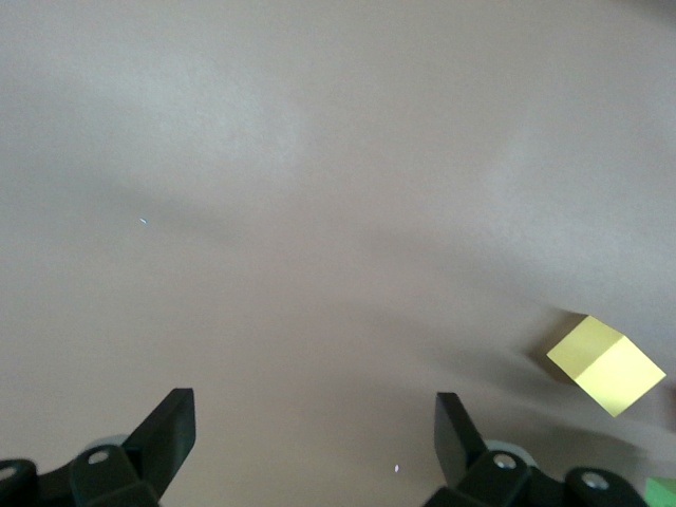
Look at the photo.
measured depth of the spot at pixel x=393, y=151: 0.41 metres
nearer to lens (the spot at pixel x=338, y=52 / the spot at pixel x=301, y=492): The spot at pixel x=338, y=52
the spot at pixel x=51, y=163 camera distance: 0.43 metres
the spot at pixel x=517, y=133 ↔ the spot at pixel x=51, y=163 distance: 0.48 metres
viewer distance to the spot at pixel x=659, y=290: 0.43 metres
estimated depth of the spot at pixel x=462, y=85: 0.40 metres
the spot at pixel x=517, y=133 distance from viewpoint: 0.41 metres
